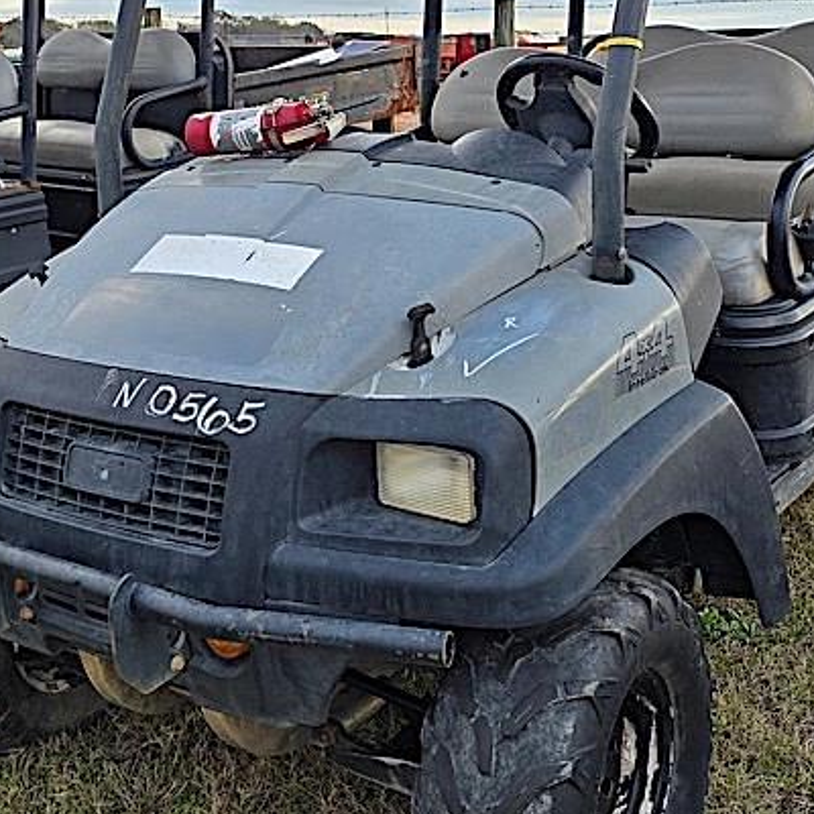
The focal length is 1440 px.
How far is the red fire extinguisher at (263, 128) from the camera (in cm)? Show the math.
Endpoints: (182, 133), (345, 121)
Physical span ~ 32.8 cm
Span in pixels = sqrt((345 - 182)**2 + (133 - 121)**2) = 163 px
Distance = focal length * physical span / span in pixels = 1440 * 32.8 / 163 = 289.8 cm
